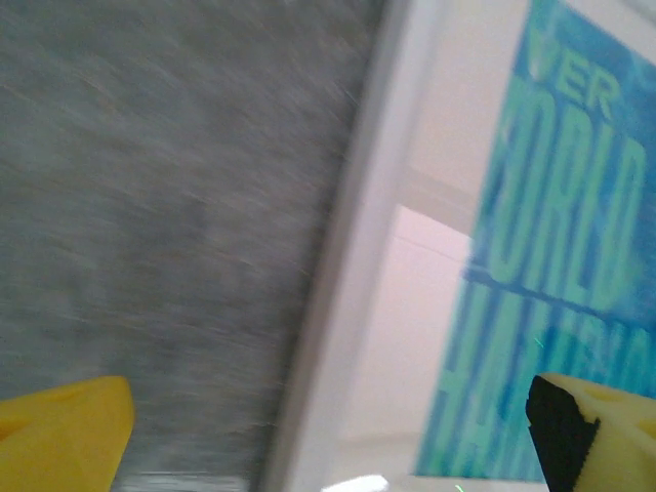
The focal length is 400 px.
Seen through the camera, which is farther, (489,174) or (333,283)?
(489,174)

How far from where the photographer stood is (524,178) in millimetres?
218

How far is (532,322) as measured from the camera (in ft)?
0.74

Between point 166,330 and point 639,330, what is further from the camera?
point 639,330

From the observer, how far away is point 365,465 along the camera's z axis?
0.19 m

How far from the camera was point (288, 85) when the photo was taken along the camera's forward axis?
169mm

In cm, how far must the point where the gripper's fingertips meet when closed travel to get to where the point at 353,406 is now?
10.5

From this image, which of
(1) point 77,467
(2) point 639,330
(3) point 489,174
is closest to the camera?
(1) point 77,467

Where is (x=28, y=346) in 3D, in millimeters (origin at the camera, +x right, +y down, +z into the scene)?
(-105, 36, 142)

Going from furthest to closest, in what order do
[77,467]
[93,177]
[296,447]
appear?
[296,447], [93,177], [77,467]

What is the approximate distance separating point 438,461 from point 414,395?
4.1 cm

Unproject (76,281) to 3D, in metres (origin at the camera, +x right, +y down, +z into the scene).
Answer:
(-0.090, 0.013, 0.146)

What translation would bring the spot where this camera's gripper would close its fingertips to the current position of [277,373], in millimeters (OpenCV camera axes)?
(-21, 20, 82)

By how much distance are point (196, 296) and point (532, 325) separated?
18.4cm

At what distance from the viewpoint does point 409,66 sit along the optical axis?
0.620 feet

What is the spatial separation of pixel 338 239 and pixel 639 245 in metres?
0.21

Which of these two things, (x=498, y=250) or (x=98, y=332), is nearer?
(x=98, y=332)

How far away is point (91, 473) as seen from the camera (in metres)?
0.08

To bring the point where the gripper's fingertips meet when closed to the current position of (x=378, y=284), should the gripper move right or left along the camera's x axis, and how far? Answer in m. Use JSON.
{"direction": "right", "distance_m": 0.025}

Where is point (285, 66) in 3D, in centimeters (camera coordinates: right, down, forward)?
(-1.6, -7.6, 16.8)

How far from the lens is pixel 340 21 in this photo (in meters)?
0.18

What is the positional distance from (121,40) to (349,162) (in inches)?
3.93

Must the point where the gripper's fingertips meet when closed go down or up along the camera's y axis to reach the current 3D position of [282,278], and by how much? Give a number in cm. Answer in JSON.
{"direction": "up", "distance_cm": 2.1}

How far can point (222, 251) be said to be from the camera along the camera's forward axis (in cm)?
16.4

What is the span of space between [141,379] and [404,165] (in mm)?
146

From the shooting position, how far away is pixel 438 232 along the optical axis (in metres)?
0.20

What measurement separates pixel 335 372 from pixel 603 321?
18.0cm
